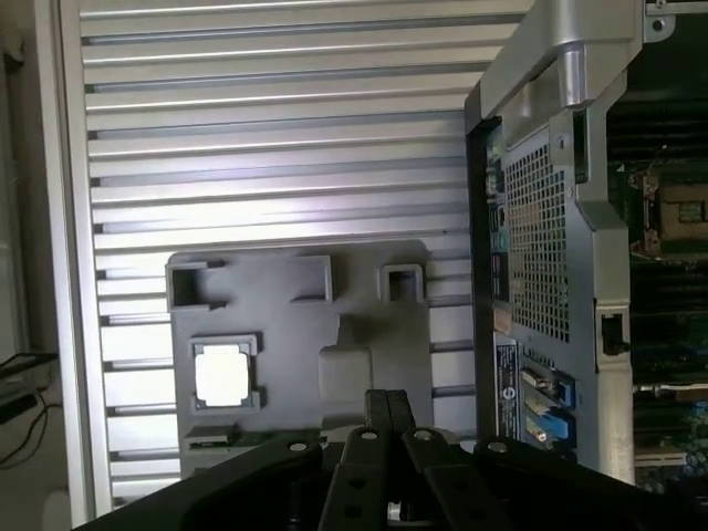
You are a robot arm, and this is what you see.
The z-distance from the camera to the cpu located at <222, 371> is 35.0 centimeters.
From the viewpoint of this photo, the plate located at <300, 321> is 36.4 centimeters away.
The straight-line distance between the cpu located at <222, 371> and the plate located at <300, 321> is 7.3 centimeters.
The camera's distance to the spot at <40, 269> comes out to 117.2 centimeters.
Along the camera's viewing axis, the spot at <685, 370> is 31.3 centimeters out.
The camera's distance to the spot at <697, 410> comes out to 35.3 centimeters.
The spot at <267, 397> lies at roughly 36.5 centimeters from the camera.
The spot at <637, 92> lies at roughly 34.4 centimeters from the camera.
